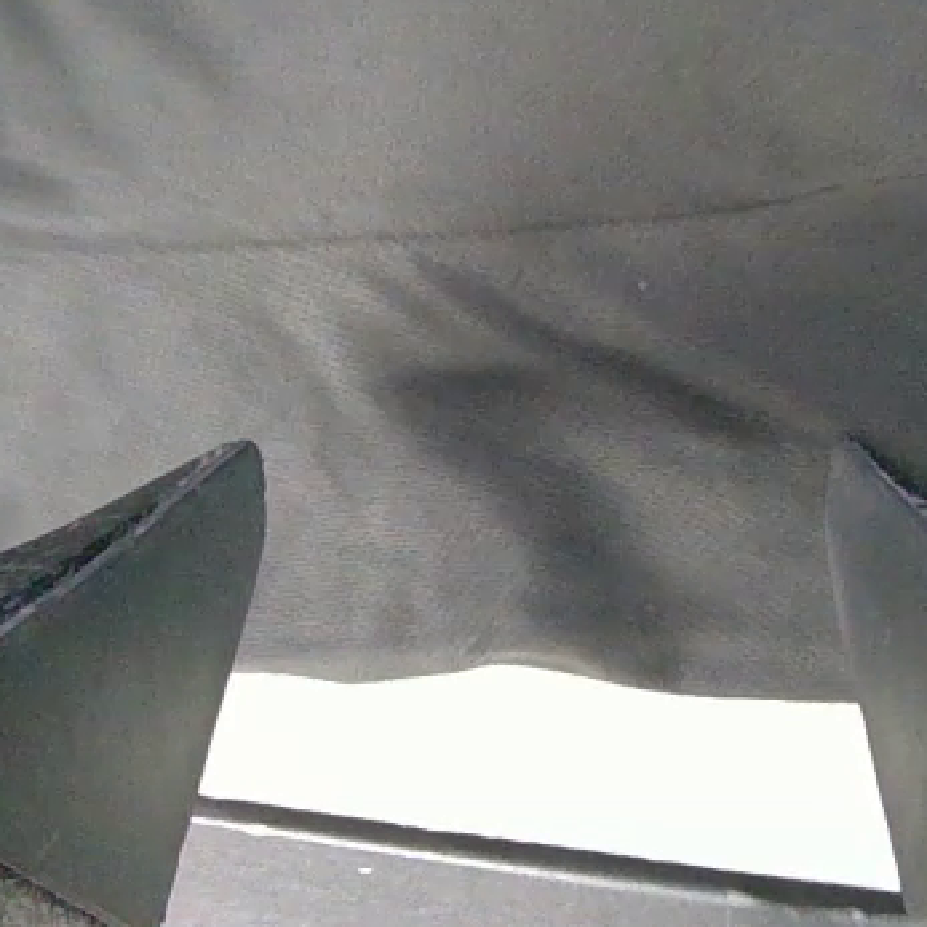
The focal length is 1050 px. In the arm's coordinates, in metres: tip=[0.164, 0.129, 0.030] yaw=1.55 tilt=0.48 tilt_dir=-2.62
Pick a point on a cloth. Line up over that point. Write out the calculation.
Cloth: at (540, 118)
Going straight down, the gripper lands at: (577, 405)
Error right in the picture ~ -0.004 m
Error up in the picture ~ 0.046 m
Picture right, in the arm's axes = (cos(yaw), sin(yaw)) = (cos(1.55), sin(1.55)) = (0.021, 1.000)
Picture up, in the arm's axes = (-sin(yaw), cos(yaw)) = (-1.000, 0.021)
Move = error right * picture right + error up * picture up = -0.004 * (0.021, 1.000) + 0.046 * (-1.000, 0.021) = (-0.046, -0.003) m
Goal = tip + move = (0.164, 0.129) + (-0.046, -0.003) = (0.118, 0.126) m
Length of the move = sqrt((-0.046)**2 + (-0.003)**2) = 0.046 m
Lined up before moving (within 0.02 m)? 0.046 >= 0.02, so no
